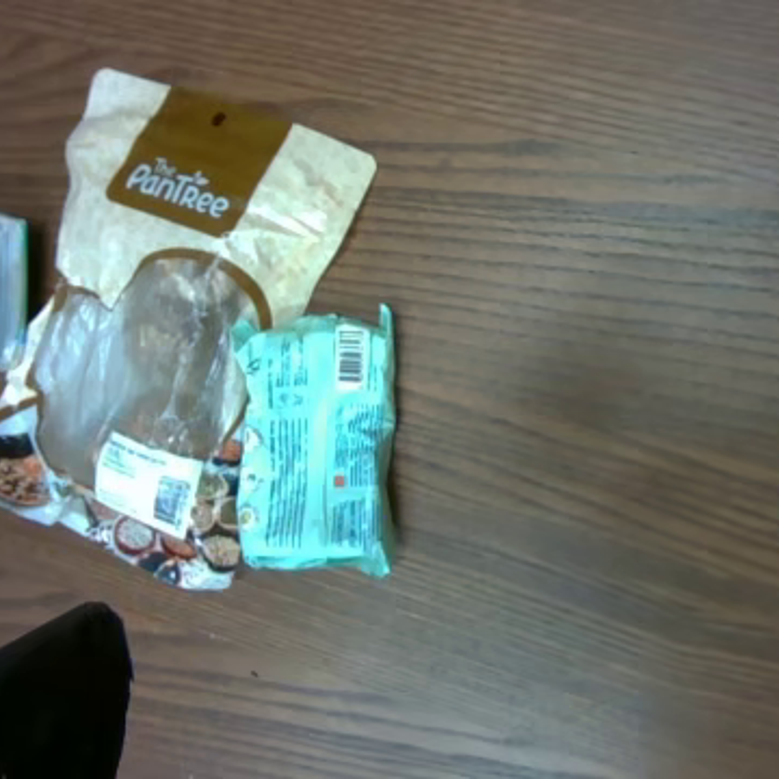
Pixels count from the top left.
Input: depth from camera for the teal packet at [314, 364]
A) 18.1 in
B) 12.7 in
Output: B
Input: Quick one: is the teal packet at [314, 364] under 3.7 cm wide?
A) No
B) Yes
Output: A
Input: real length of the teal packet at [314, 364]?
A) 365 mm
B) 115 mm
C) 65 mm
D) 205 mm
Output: B
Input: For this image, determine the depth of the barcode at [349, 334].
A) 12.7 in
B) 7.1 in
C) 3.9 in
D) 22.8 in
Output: A
